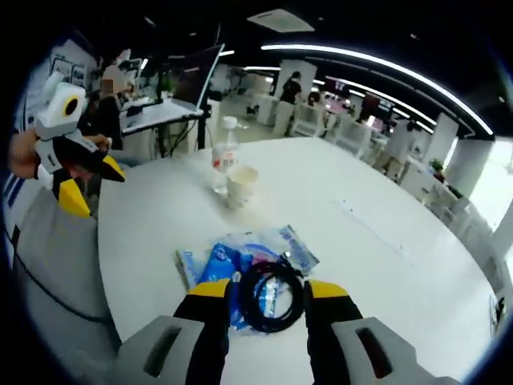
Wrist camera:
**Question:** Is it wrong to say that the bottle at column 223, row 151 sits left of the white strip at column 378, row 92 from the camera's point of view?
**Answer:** No.

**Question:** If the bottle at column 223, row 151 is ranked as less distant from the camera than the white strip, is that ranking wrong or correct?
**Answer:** Correct.

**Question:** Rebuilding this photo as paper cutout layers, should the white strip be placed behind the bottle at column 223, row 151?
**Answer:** Yes.

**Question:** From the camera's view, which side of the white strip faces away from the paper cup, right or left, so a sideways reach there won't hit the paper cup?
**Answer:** Right.

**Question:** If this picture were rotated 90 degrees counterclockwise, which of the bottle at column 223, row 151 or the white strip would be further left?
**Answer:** The white strip.

